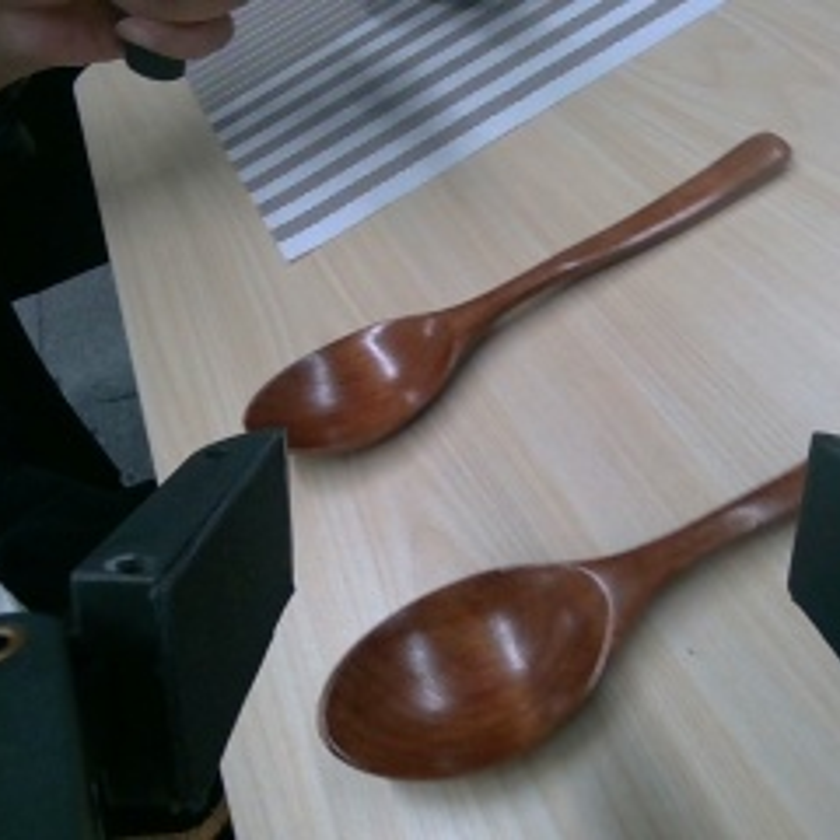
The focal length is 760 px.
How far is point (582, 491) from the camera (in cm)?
19.3
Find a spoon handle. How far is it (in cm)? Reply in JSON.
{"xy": [754, 162], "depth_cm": 23.3}
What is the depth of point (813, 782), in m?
0.14
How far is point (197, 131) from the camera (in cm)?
38.0
